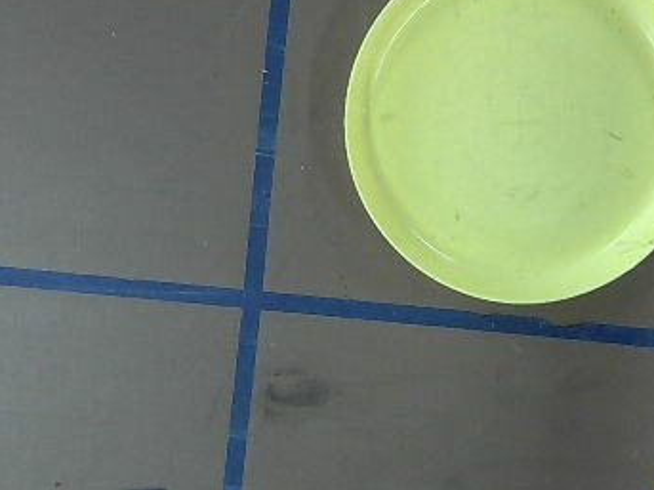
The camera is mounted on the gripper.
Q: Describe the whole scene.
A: A shiny yellow-green round dish sits at the upper right on a dark grey-brown surface, partly out of frame. Blue strips that look like tape cross on the surface to the left of and below the dish. The surface has a few small specks and a dark smudge near the bottom.
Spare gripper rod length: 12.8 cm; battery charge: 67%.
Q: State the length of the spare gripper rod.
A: 12.8 cm
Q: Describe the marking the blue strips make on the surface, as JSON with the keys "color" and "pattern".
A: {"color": "blue", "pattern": "crossing lines"}
Q: What distance separates the point at x=245, y=67 from the camera (mm)? Return JSON.
A: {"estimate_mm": 454}
Q: What is the distance between the camera and the yellow plate located at x=525, y=121 (mm)? Return JSON.
A: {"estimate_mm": 452}
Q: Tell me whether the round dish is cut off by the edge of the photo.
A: Yes, the round dish is partly cut off by the edge of the photo.
